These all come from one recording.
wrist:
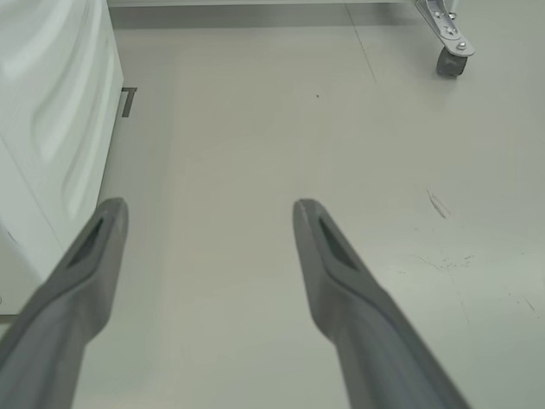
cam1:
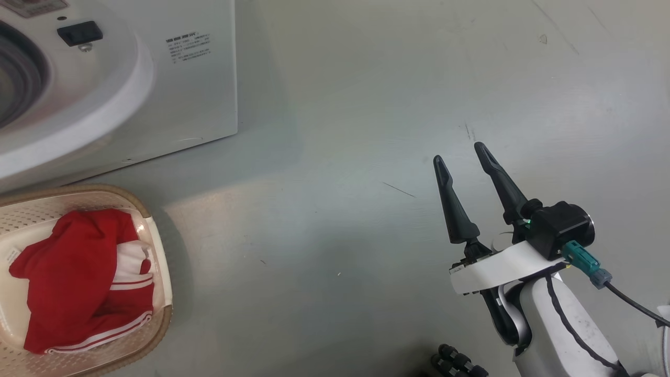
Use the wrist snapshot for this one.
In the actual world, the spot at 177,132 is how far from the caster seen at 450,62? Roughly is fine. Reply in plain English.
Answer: About 489 millimeters apart.
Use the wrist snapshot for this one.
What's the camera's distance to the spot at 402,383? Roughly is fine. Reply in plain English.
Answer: 70 millimeters.
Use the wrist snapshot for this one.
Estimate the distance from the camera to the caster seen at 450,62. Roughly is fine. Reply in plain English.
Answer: The depth is 791 millimeters.
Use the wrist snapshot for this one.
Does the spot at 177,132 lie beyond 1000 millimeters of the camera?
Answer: No
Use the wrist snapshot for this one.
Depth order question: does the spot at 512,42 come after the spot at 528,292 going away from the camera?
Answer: Yes
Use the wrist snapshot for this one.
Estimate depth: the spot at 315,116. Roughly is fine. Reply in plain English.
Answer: Roughly 728 millimeters from the viewpoint.
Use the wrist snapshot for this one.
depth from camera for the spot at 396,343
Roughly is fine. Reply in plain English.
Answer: It's about 76 millimeters away.
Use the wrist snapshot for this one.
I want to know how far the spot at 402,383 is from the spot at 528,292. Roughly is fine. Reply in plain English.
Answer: Estimated: 561 millimeters.
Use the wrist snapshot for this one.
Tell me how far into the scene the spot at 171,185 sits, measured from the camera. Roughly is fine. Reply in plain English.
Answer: 607 millimeters or so.
